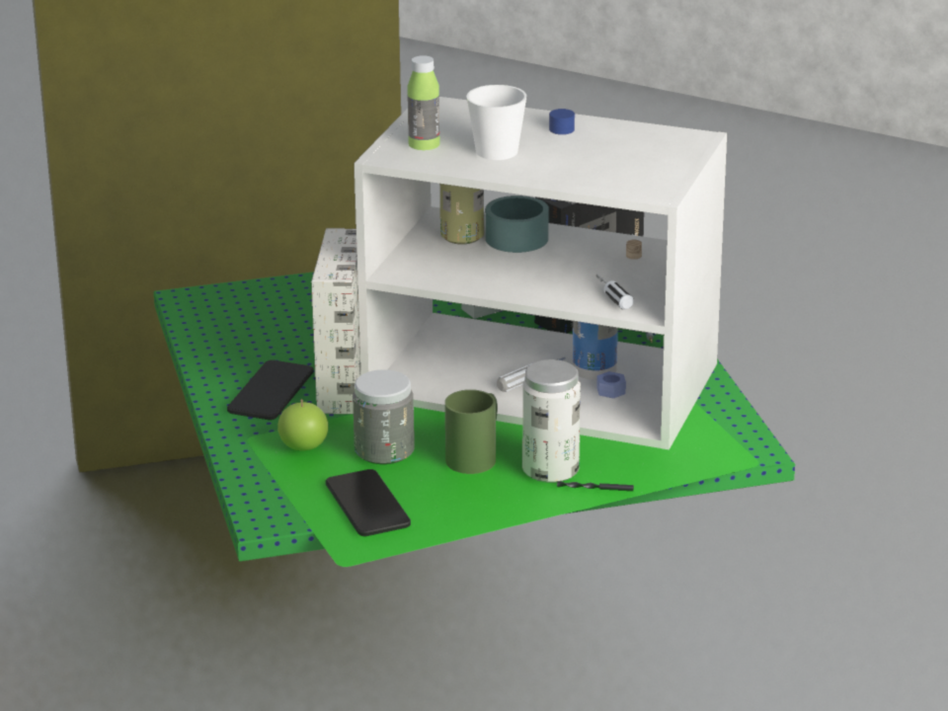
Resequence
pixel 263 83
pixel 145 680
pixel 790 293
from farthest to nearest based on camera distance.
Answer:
pixel 790 293
pixel 263 83
pixel 145 680

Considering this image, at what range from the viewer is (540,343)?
3717 millimetres

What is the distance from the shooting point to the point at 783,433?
506.4 cm

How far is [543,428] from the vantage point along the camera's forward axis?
3341 millimetres

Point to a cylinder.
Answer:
[634, 249]

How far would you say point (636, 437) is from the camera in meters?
3.472

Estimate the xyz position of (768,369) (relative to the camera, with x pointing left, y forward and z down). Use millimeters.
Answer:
(-623, 5300, 30)

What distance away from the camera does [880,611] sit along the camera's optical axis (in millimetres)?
4496

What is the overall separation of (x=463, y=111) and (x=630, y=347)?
43.4 cm

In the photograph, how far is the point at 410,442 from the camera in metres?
3.435

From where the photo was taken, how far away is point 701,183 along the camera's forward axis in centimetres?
340.4

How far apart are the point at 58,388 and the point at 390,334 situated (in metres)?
1.779

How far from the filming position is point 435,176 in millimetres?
3390

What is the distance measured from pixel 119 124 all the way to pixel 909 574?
65.89 inches

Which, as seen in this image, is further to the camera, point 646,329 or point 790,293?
point 790,293

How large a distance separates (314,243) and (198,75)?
421mm

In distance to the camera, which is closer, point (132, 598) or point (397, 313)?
point (397, 313)

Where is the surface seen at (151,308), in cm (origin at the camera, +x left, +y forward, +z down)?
(62.0, 481.5, -9.0)
